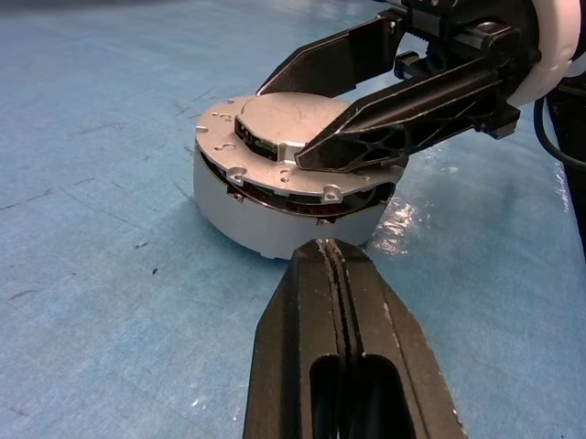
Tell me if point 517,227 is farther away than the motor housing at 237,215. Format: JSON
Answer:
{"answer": true}
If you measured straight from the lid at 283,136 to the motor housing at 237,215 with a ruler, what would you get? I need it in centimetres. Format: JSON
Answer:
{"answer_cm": 3.5}
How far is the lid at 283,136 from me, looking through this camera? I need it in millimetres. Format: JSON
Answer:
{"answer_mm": 139}
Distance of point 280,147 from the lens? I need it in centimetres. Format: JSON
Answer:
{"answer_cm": 13.6}
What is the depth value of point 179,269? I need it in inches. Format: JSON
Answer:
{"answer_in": 5.8}
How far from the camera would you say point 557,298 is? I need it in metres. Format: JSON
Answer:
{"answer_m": 0.164}
